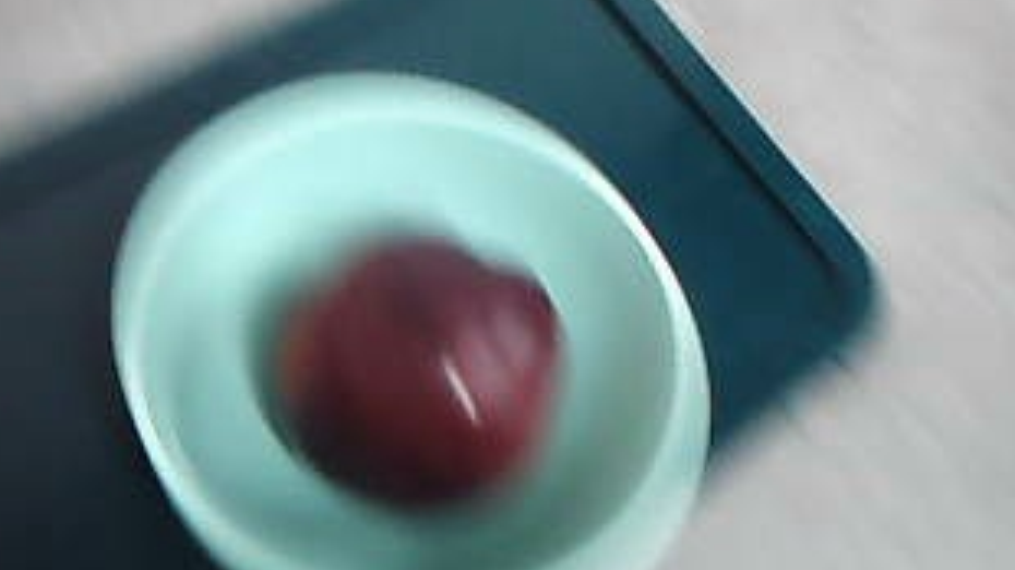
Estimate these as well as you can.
Regardless of apparent size in the photo, which is smaller, the bowl at [319, 168] or the red apple? red apple
Does the bowl at [319, 168] need moving right or left to be centred horizontally in the frame? right
The bowl at [319, 168] doesn't move. Which direction in the frame, up or down, does the red apple have to travel to reach it? up
